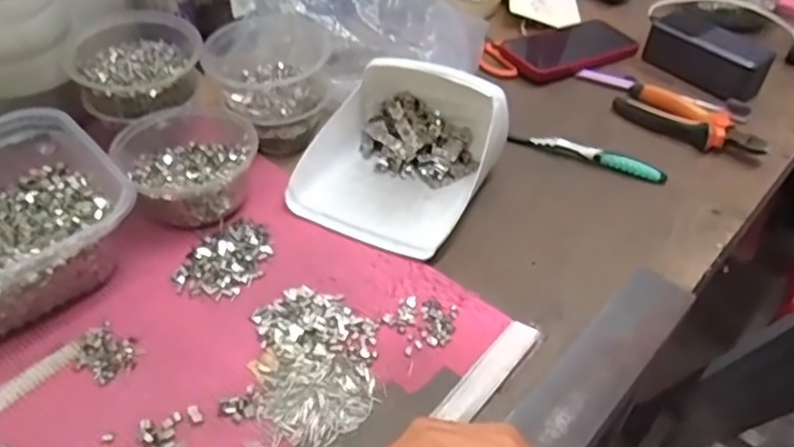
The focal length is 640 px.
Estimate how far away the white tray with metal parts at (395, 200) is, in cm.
56.3
